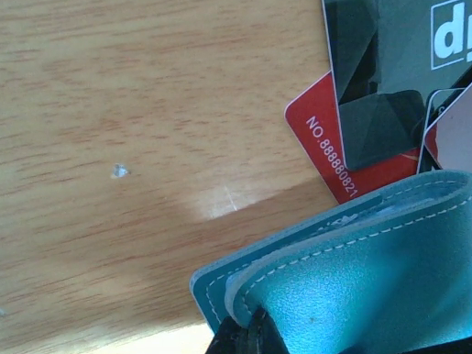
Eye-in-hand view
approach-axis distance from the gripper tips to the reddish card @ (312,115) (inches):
0.7
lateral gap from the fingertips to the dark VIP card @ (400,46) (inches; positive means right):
+1.5
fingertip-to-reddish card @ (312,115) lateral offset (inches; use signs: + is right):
+0.6
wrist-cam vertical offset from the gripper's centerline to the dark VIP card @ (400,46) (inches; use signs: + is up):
+2.8
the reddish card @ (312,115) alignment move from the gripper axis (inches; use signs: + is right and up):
[+0.6, +2.1]
